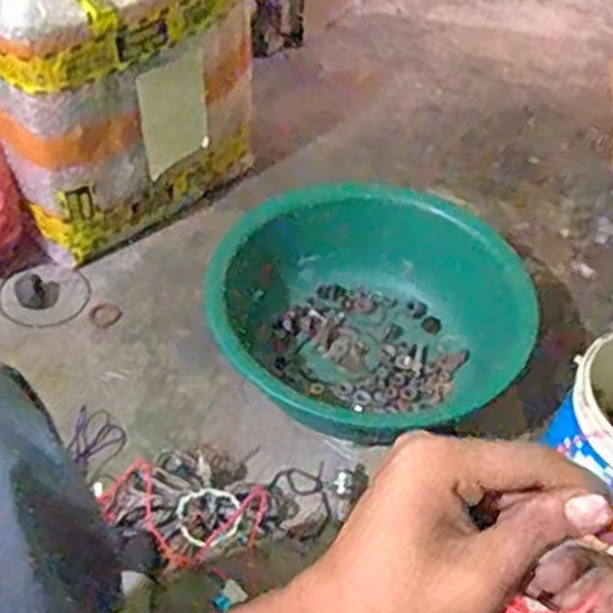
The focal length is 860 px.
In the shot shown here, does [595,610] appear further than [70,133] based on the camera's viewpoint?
No

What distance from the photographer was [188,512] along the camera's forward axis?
2.839 feet

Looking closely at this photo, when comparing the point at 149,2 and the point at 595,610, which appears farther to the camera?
the point at 149,2

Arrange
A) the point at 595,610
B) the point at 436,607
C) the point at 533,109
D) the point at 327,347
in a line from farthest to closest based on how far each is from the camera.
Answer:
the point at 533,109, the point at 327,347, the point at 436,607, the point at 595,610

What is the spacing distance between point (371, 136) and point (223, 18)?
0.372 metres

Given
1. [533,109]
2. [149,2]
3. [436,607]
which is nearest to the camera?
[436,607]

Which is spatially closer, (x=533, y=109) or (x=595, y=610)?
(x=595, y=610)

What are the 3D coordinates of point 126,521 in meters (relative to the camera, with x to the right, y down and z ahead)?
(-0.183, 0.218, 0.859)

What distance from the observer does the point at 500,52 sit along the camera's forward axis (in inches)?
58.87

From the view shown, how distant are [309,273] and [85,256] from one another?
0.287 meters

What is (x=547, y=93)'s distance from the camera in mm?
1410

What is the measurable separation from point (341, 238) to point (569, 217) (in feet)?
1.147

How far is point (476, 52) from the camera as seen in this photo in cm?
149.6

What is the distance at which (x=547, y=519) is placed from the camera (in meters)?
0.327

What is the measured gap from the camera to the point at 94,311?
1.075 metres

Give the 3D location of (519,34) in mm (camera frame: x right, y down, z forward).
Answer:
(364, -462, 1519)

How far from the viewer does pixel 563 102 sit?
138.6cm

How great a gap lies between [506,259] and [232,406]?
37.3 cm

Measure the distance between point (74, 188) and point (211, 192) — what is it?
0.754ft

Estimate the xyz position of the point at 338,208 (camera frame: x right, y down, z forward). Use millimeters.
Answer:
(38, -118, 1066)

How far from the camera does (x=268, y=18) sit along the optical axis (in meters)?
1.390

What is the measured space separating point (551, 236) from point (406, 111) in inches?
13.72

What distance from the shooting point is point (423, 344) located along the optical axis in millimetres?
1052
